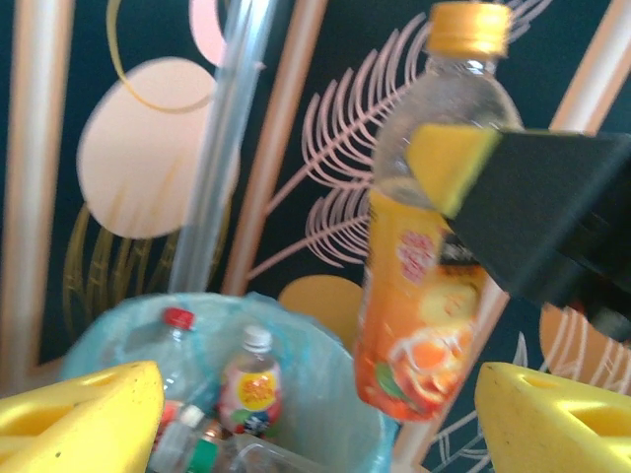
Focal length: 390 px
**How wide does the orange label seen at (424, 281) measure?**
Around 5.6 centimetres across.

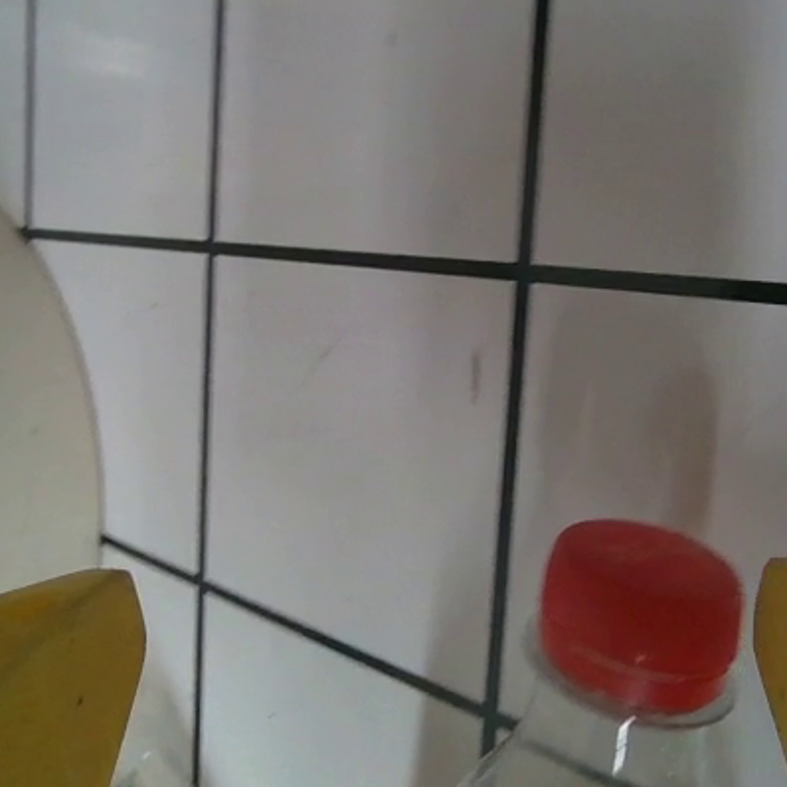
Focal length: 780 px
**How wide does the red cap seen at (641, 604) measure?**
Around 2.8 centimetres across.

